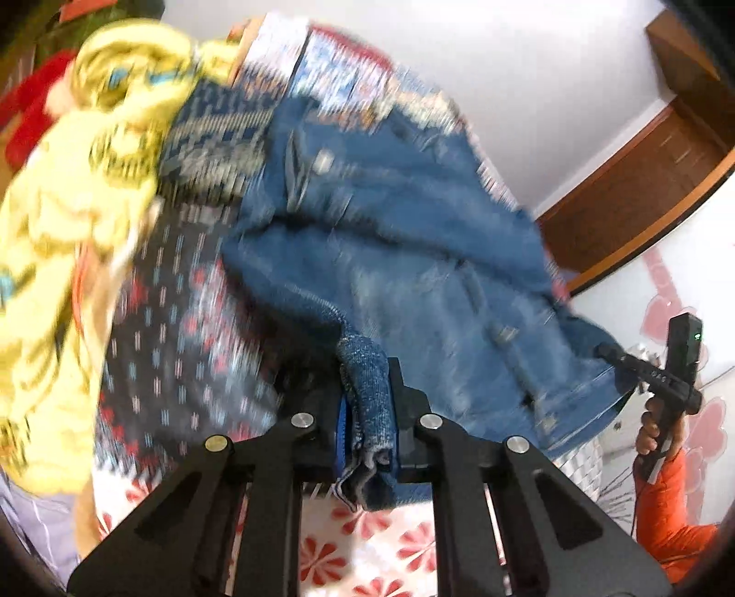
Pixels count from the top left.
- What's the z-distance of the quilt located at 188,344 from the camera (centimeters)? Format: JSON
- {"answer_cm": 16.7}
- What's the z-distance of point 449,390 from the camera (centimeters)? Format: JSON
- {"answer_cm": 18.5}
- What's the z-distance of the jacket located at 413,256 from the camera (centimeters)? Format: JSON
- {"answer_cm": 26.9}
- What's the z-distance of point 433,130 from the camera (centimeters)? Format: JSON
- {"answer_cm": 41.9}
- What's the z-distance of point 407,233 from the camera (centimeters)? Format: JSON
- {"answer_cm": 26.8}
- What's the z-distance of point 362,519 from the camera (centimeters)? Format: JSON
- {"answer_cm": 13.8}
